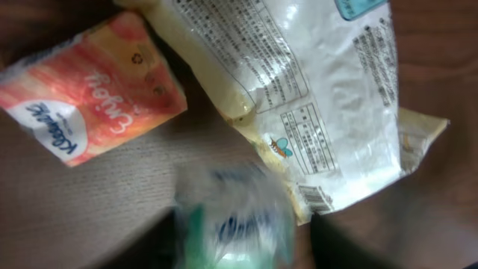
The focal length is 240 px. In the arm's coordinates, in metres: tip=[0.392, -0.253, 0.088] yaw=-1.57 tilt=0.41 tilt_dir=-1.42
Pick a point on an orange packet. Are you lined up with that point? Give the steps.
Orange packet: pixel (92, 92)
Going straight down, the gripper lands at: (187, 134)
Offset right in the picture ~ -0.049 m
Offset up in the picture ~ 0.043 m
Picture right, in the arm's axes = (cos(yaw), sin(yaw)) = (cos(-1.57), sin(-1.57)) = (0.001, -1.000)
Picture up, in the arm's axes = (-sin(yaw), cos(yaw)) = (1.000, 0.001)
Move = offset right * picture right + offset up * picture up = -0.049 * (0.001, -1.000) + 0.043 * (1.000, 0.001) = (0.043, 0.049) m
Target = tip + move = (0.392, -0.253) + (0.043, 0.049) = (0.435, -0.204) m
Length of the move = sqrt(0.043**2 + 0.049**2) = 0.065 m
Lined up (within 0.02 m)? 0.065 >= 0.02, so no
